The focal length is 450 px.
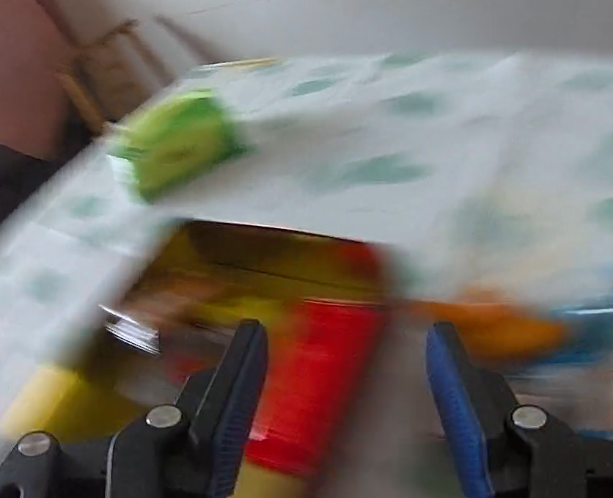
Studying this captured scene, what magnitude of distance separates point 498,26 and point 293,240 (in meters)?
1.06

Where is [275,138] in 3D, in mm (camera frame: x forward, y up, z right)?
(475, 119, -34)

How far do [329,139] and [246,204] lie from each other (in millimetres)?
110

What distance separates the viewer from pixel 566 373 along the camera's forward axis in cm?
20.5

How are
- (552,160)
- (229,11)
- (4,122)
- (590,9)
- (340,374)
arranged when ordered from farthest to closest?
(4,122) → (229,11) → (590,9) → (552,160) → (340,374)

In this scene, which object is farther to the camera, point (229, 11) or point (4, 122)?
point (4, 122)

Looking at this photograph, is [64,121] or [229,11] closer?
[229,11]

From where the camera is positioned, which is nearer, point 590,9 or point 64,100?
point 590,9

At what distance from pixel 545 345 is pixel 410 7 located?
1171 mm

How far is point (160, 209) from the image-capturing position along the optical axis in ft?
1.46

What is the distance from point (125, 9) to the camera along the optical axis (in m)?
1.65

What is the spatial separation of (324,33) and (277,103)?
0.92 meters

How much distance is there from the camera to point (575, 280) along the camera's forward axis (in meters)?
0.24

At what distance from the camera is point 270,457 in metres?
0.22

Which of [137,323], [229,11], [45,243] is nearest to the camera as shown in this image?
[137,323]

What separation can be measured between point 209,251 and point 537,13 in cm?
107.1

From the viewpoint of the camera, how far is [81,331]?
1.140ft

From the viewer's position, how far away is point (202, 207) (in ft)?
1.39

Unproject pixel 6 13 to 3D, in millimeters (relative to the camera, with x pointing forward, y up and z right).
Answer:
(1617, 1095, -1508)

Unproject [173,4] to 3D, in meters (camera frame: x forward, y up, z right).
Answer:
(1.507, 0.929, -0.536)

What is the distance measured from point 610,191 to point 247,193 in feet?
1.03

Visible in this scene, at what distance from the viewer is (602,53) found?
0.90 metres

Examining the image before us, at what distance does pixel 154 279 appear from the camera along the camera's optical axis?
0.31 metres
